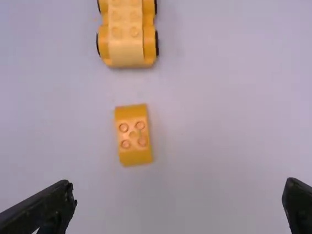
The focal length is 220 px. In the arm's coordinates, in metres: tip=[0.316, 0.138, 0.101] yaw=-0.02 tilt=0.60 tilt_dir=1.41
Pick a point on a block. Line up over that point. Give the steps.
Block: pixel (133, 135)
Spot straight below the gripper: (166, 163)
Offset right in the picture ≈ -0.033 m
Offset up in the picture ≈ 0.029 m
Picture right, in the arm's axes = (cos(yaw), sin(yaw)) = (cos(-0.02), sin(-0.02)) = (1.000, -0.020)
Picture up, in the arm's axes = (-sin(yaw), cos(yaw)) = (0.020, 1.000)
Move = offset right · picture right + offset up · picture up = -0.033 · (1.000, -0.020) + 0.029 · (0.020, 1.000) = (-0.032, 0.030) m
Goal = tip + move = (0.316, 0.138) + (-0.032, 0.030) = (0.284, 0.168) m
Distance to move = √((-0.032)² + 0.030²) = 0.044 m
Already lined up (within 0.02 m)? 0.044 ≥ 0.02, so no
